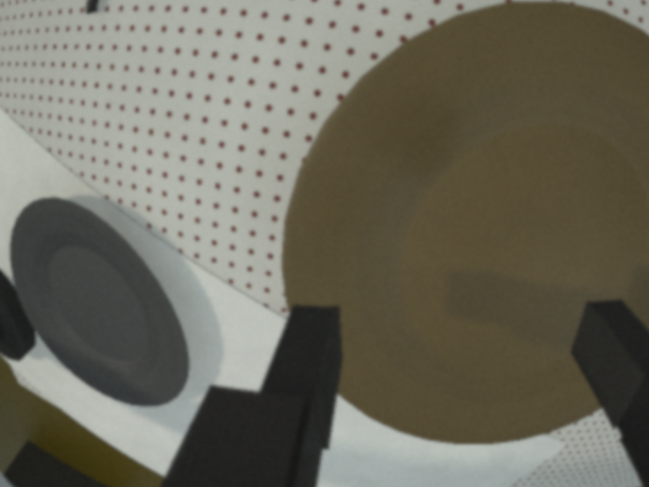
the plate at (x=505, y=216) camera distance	14.8 centimetres
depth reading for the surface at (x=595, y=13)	9.3 centimetres
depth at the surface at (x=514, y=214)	14.7 centimetres
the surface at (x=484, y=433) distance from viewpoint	18.9 centimetres
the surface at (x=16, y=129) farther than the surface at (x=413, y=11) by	4.7 centimetres
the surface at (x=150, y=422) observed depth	25.8 centimetres
